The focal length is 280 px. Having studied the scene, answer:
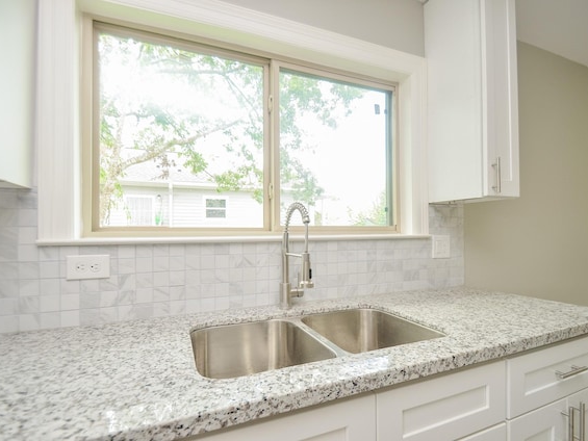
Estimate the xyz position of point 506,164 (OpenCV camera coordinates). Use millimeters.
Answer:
(1002, -263, 1372)

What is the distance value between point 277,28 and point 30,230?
1259 millimetres

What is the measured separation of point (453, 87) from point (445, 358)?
1.32 meters

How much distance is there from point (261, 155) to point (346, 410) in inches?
43.1

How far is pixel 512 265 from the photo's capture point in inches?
73.7

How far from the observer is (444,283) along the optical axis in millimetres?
1647

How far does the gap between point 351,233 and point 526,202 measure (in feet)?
4.31

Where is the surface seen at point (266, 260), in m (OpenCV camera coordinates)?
(-0.12, 0.18, 1.26)

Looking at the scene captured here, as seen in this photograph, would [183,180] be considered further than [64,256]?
Yes

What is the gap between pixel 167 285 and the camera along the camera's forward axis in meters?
1.09

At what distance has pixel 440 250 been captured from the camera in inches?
64.4

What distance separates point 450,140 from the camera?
1.48 metres

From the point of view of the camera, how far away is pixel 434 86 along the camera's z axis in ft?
5.18

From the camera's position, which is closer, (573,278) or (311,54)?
(311,54)

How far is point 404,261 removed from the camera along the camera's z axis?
155cm

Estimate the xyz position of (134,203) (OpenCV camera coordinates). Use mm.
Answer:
(-668, -72, 1177)

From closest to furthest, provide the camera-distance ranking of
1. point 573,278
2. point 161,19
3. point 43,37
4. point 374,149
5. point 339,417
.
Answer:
1. point 339,417
2. point 43,37
3. point 161,19
4. point 374,149
5. point 573,278

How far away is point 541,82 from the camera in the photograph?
205 cm

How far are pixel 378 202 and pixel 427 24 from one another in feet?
3.39

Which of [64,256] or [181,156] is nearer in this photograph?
[64,256]

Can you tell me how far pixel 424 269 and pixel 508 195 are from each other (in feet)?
1.77

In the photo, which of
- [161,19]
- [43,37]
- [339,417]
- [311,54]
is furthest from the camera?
[311,54]

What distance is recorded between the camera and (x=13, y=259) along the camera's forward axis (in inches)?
35.8
